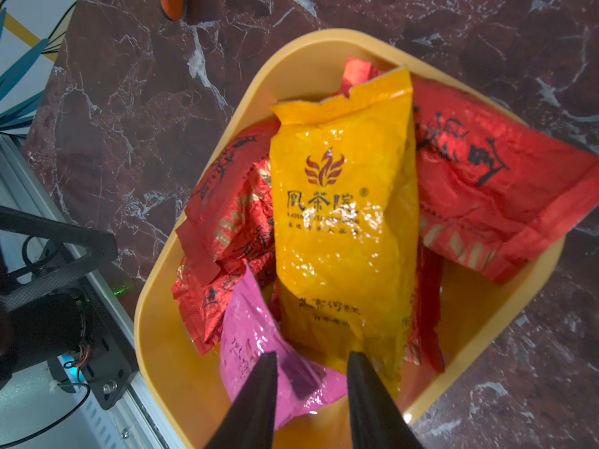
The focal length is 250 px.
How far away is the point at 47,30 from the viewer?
37.0 cm

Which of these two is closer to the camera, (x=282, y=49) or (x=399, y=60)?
(x=399, y=60)

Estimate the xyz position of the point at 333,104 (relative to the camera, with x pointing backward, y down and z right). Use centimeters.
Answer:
(-9.1, -4.1, 1.3)

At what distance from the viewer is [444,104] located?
3.55 inches

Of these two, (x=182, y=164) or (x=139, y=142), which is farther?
(x=139, y=142)

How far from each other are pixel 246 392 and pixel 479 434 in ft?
0.572

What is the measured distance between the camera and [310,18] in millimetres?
200

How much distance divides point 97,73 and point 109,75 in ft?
0.072

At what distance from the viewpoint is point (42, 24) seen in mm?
363

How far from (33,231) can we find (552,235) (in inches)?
9.98

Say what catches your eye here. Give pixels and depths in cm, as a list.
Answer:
- long pink sachet [249, 342]: 11.7 cm

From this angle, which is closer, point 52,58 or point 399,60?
point 399,60

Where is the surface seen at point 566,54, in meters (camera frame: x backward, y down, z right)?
(-0.137, -0.091, 0.154)

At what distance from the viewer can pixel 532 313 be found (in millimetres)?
146

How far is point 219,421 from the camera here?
18.6cm

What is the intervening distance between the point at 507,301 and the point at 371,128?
0.278 ft

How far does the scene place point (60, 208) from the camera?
13.51 inches

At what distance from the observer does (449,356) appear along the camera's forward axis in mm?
109
